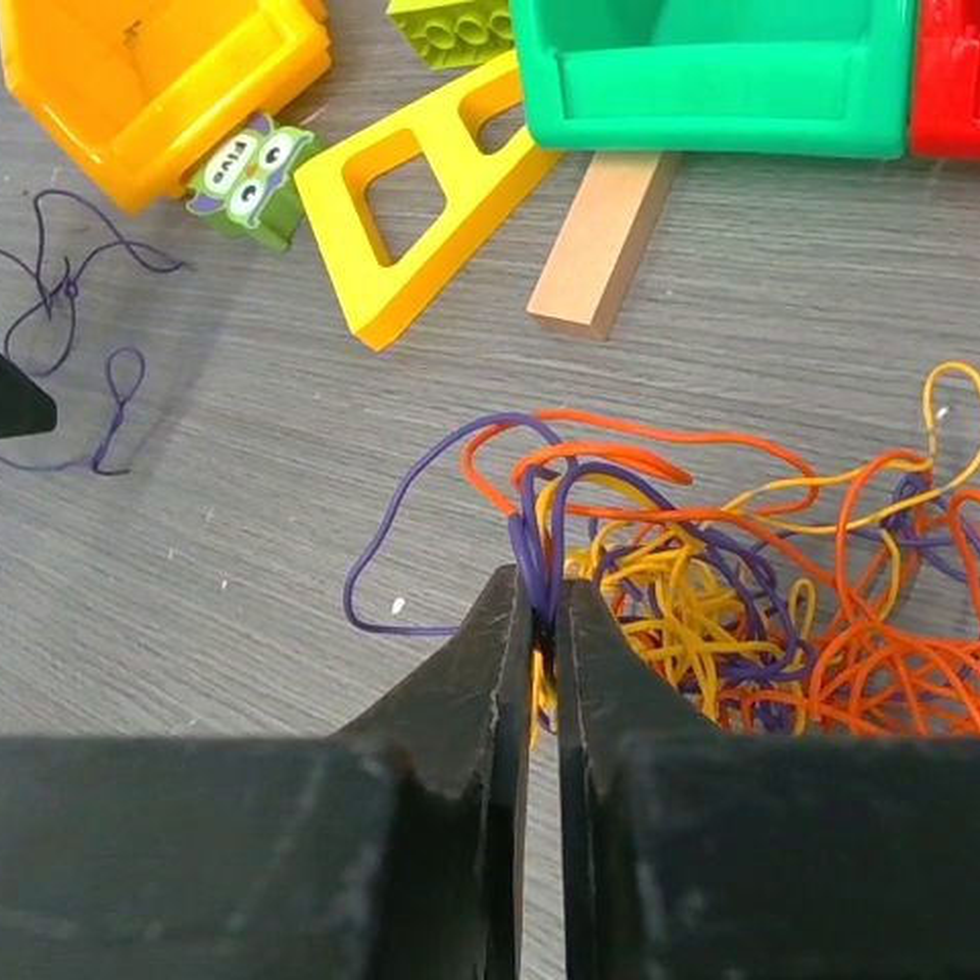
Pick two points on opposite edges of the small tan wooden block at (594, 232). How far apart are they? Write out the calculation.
Actual span ≈ 2.8 cm
Edges: (567, 221), (642, 253)
Span in pixels = √((642 - 567)² + (253 - 221)²) = 82 px
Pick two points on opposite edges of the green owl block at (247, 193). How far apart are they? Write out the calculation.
Actual span ≈ 5.0 cm
Edges: (233, 233), (274, 125)
Span in pixels = √((274 - 233)² + (233 - 125)²) = 116 px
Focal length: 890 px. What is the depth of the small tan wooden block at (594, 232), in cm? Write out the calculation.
Depth = focal length · actual span / span in pixels = 890 · 2.8 / 82 = 30.4 cm
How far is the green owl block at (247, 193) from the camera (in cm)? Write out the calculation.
Depth = focal length · actual span / span in pixels = 890 · 5.0 / 116 = 38.4 cm
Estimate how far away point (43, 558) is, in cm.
37.8
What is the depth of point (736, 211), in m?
0.281
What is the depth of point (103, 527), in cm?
36.7
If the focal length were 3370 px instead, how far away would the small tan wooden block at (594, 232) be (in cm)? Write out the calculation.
Depth = focal length · actual span / span in pixels = 3370 · 2.8 / 82 = 115.1 cm
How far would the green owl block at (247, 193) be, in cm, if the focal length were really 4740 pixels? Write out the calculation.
Depth = focal length · actual span / span in pixels = 4740 · 5.0 / 116 = 204.3 cm
